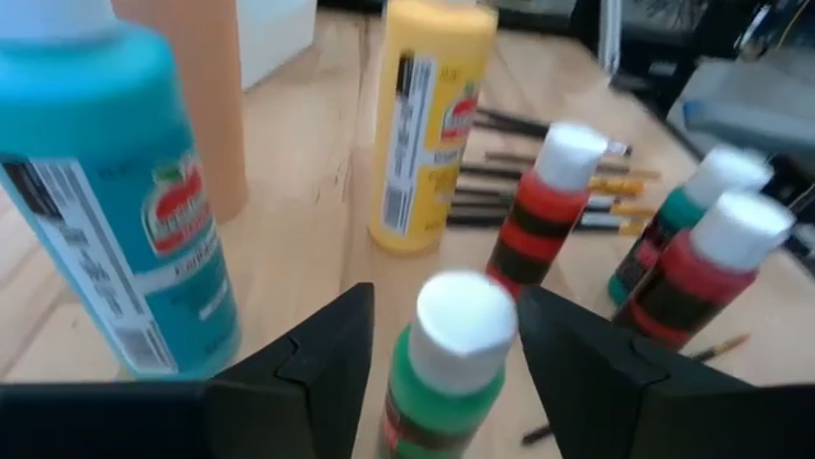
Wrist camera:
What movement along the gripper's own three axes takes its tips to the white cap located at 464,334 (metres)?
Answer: 0.00 m to the right, then 0.00 m down, then 0.01 m back
